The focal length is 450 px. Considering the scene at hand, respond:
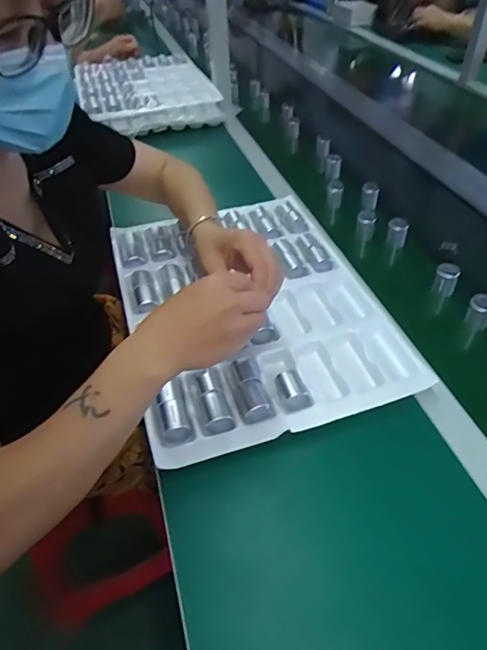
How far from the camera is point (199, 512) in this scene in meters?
0.442

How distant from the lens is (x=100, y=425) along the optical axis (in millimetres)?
363

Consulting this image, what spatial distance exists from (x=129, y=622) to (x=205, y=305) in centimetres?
85.0

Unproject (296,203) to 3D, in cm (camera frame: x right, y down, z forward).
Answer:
(9.0, -20.1, 76.4)

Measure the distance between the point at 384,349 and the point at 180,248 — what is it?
35.6 cm

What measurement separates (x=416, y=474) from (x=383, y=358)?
13.8cm

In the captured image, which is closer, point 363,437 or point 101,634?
point 363,437

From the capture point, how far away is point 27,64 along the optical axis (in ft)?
1.162

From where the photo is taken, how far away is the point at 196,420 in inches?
19.15

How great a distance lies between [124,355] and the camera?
1.239 feet

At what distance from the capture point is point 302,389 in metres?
0.489

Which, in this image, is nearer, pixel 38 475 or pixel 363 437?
pixel 38 475

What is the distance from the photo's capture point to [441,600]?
0.403 metres

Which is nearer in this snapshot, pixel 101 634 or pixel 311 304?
pixel 311 304

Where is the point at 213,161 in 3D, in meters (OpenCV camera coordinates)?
(-0.068, -0.387, 1.113)

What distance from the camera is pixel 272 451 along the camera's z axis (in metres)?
0.454

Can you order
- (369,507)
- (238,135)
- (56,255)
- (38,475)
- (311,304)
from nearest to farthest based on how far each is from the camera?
1. (38,475)
2. (369,507)
3. (56,255)
4. (311,304)
5. (238,135)

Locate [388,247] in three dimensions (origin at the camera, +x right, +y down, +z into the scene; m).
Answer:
(0.246, -0.127, 0.754)

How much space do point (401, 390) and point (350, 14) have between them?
1.736 metres

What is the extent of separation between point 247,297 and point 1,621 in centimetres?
111.0

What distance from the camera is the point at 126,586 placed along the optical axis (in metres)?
0.945

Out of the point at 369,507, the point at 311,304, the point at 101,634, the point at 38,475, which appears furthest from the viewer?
the point at 101,634

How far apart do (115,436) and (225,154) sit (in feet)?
2.920
